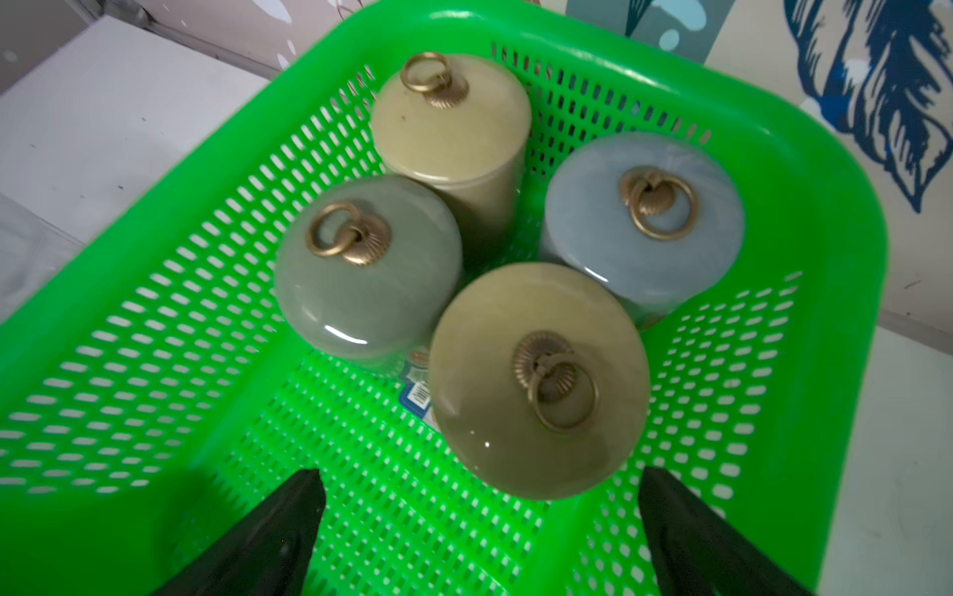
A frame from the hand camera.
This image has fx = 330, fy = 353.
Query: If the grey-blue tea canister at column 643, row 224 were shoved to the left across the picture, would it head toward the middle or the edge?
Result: the middle
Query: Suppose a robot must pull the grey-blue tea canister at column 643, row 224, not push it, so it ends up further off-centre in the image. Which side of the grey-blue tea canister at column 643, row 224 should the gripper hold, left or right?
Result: right
